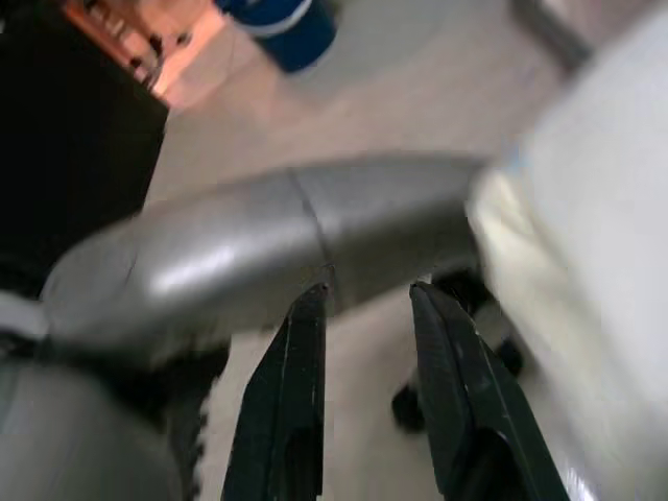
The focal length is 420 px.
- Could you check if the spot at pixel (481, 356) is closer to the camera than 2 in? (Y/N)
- N
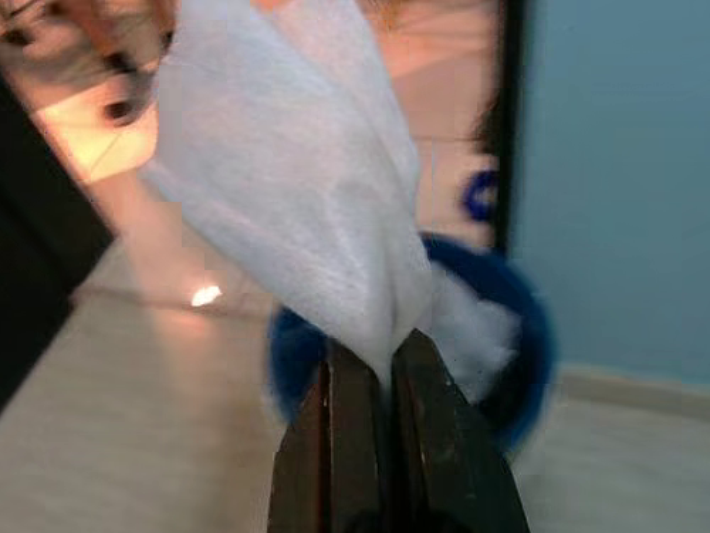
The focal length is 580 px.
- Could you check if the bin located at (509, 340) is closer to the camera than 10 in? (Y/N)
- N
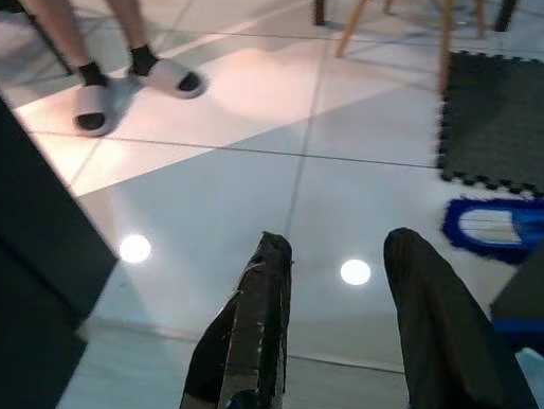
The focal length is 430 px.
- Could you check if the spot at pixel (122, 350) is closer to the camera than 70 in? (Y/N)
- Y
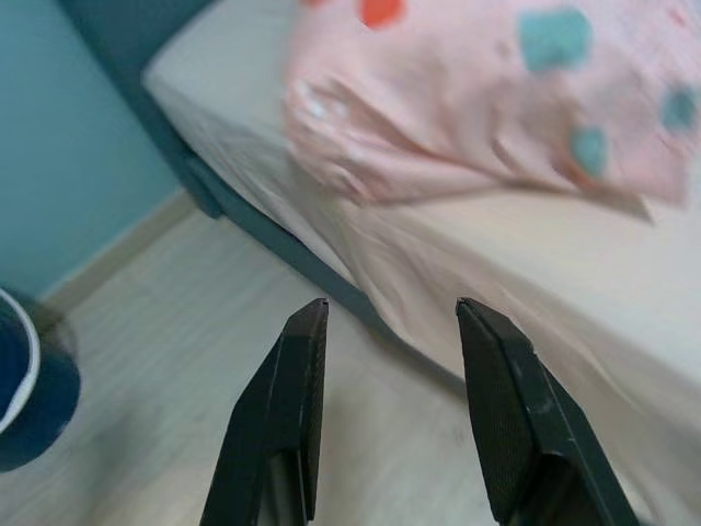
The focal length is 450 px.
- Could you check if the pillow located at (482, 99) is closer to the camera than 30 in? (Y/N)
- Y
